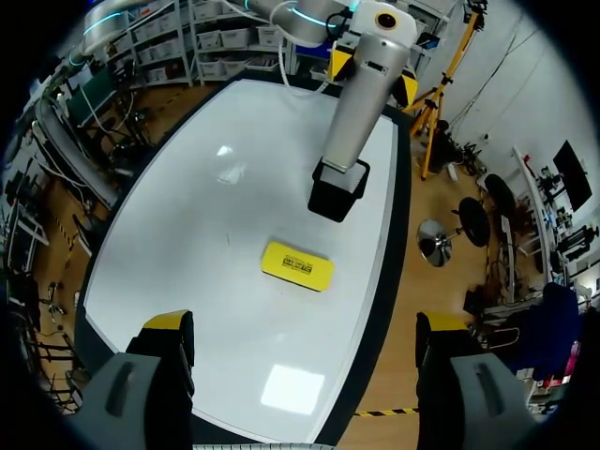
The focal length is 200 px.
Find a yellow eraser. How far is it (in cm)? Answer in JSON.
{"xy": [286, 262], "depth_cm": 29.9}
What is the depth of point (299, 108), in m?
0.495
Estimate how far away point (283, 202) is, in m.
0.370
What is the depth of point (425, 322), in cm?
8.9
